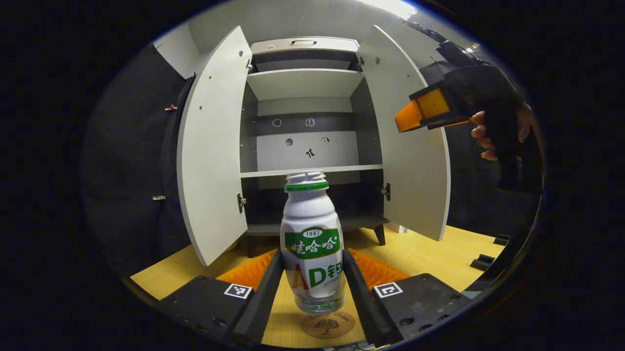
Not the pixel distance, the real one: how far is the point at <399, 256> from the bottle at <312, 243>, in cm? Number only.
34.6
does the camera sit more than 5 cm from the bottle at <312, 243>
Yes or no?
yes
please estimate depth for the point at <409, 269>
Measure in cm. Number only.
24.5
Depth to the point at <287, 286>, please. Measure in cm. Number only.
23.9
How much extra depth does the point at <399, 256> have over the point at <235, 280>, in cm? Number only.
22.7
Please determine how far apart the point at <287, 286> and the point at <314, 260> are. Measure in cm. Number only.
22.1
